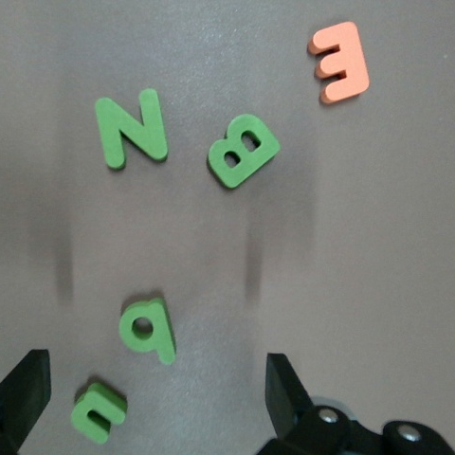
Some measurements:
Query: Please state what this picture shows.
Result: The picture shows several colourful toy letters on a plain grey surface, with parts of a black gripper visible at the lower edge.
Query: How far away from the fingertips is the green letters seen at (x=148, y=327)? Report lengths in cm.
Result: 2.8
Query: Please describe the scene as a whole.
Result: Several toy letters are scattered across a grey, slightly reflective surface, most of them green and one orange. Black gripper parts reach in from the lower left and lower right corners, and silver fasteners are visible on the right one.
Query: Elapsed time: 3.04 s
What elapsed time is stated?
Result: 3.04 s
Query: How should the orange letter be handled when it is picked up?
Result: It should be grasped gently by its opposite outer edges.
